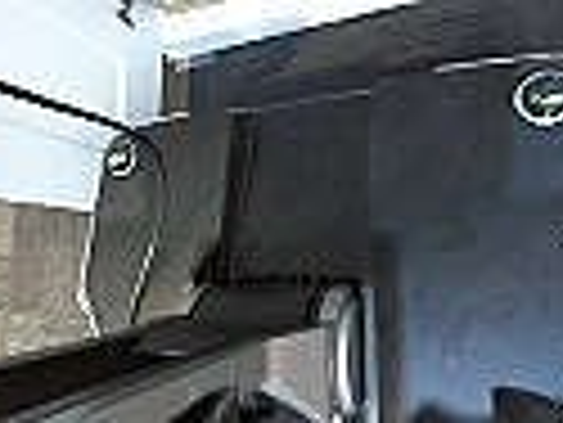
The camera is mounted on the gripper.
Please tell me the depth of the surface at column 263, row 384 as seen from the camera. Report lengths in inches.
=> around 10.2 in
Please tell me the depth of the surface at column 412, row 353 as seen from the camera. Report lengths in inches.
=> around 15.1 in
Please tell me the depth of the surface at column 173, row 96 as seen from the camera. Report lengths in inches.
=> around 35.3 in
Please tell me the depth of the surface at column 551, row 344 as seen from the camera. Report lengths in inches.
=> around 13.3 in
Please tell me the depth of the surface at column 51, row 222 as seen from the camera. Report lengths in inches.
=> around 37.0 in
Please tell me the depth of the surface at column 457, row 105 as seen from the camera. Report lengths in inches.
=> around 16.4 in
